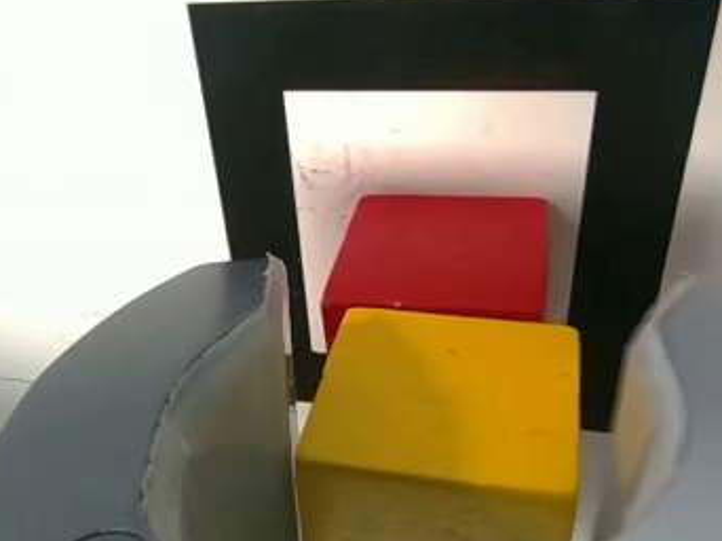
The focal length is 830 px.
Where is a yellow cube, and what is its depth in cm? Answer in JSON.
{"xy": [440, 438], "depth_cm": 11.9}
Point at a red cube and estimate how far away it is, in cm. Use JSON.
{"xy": [416, 252], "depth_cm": 16.0}
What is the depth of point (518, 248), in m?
0.16
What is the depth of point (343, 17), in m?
0.16
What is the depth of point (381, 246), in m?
0.16
